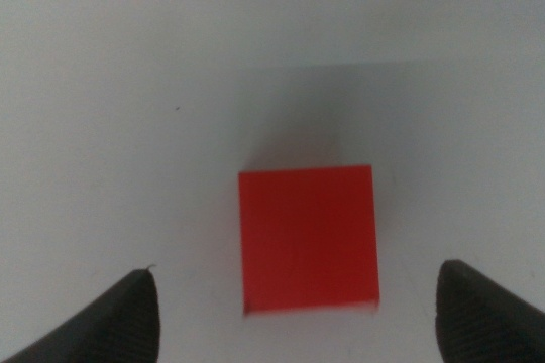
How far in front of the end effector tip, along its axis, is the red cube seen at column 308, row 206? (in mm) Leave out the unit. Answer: 49
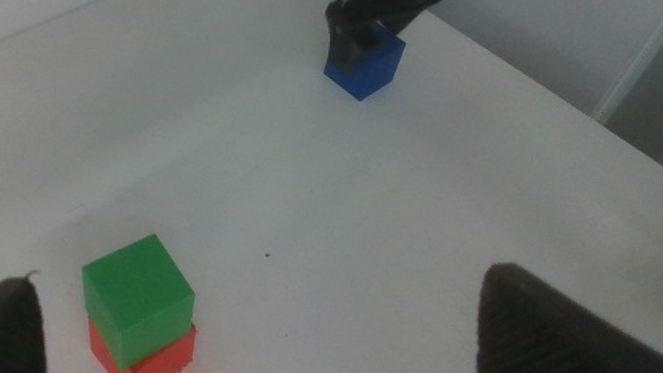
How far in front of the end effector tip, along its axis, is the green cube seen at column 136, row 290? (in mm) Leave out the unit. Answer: 272
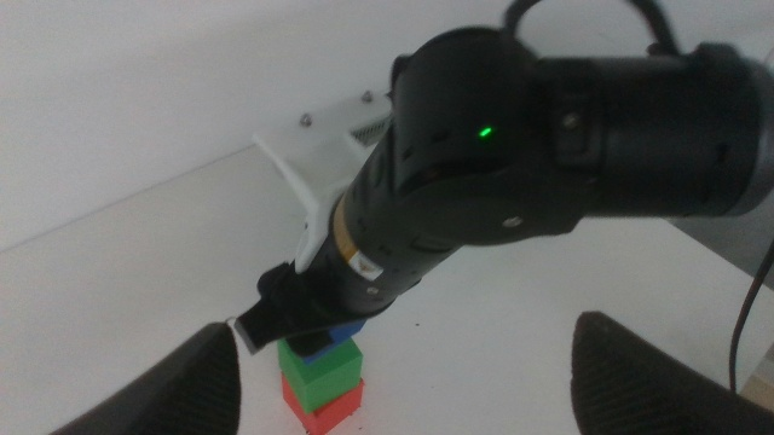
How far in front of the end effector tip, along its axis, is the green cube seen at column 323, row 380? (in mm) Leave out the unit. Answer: 256
